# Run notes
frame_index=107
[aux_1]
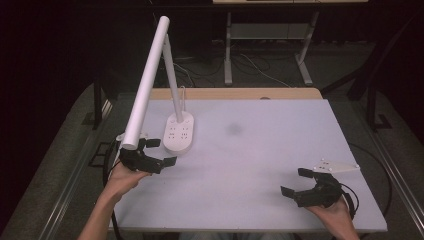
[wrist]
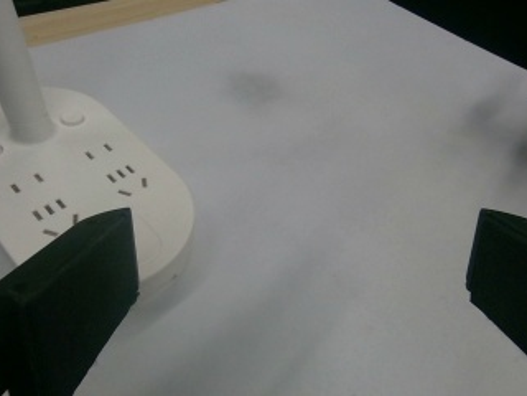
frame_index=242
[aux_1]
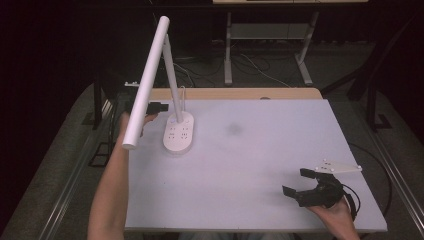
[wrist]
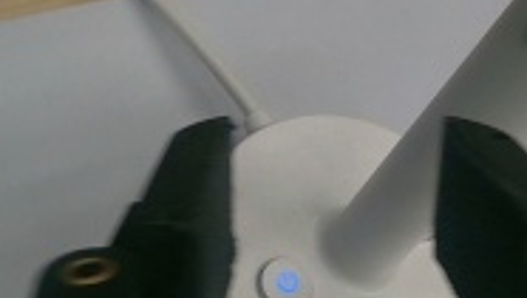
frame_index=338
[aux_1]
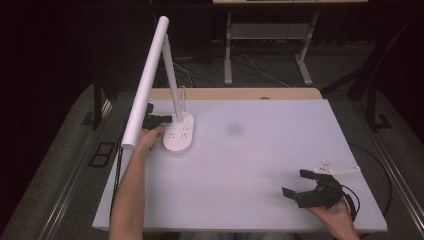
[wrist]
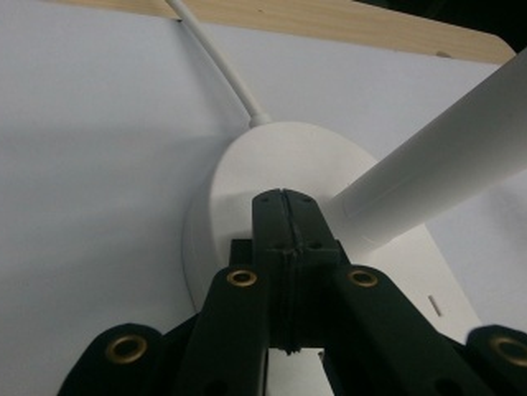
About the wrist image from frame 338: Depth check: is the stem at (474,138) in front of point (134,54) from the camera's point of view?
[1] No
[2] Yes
[2]
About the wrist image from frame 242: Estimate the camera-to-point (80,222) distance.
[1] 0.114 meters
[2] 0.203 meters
[2]
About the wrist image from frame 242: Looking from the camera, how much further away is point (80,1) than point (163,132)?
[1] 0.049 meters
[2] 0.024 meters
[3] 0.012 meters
[1]
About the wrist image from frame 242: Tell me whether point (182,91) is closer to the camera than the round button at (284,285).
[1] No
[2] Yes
[1]
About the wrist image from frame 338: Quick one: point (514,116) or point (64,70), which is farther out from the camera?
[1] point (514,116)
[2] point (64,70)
[2]
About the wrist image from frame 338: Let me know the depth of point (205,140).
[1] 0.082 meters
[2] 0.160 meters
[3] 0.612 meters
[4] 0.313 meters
[2]
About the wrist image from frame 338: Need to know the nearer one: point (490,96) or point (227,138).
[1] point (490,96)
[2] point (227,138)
[1]
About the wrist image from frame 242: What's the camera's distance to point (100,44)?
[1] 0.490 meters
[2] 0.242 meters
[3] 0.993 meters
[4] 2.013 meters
[2]
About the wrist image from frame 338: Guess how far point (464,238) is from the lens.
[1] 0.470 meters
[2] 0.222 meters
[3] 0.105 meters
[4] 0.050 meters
[2]
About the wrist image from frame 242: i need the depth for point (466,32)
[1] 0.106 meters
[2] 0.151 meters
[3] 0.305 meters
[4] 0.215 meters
[3]
